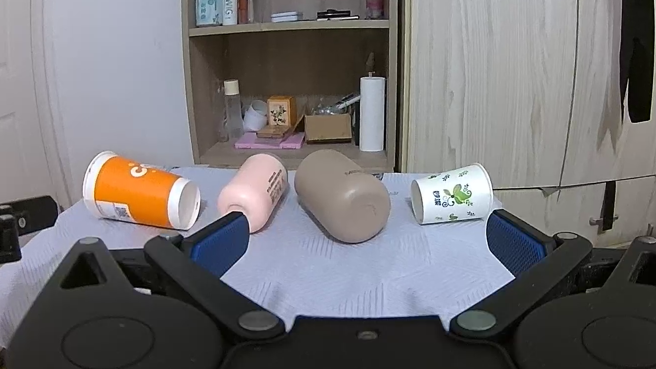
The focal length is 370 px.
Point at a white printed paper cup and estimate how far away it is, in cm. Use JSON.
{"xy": [460, 193], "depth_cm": 39.6}
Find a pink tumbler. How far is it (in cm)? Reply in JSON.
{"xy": [259, 184], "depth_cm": 39.1}
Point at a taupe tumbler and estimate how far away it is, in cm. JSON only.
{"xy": [350, 202], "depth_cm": 35.5}
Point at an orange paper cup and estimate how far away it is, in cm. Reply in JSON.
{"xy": [122, 189], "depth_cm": 35.0}
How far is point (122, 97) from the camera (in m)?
1.145
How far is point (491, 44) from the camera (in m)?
0.717
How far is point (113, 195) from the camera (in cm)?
34.7
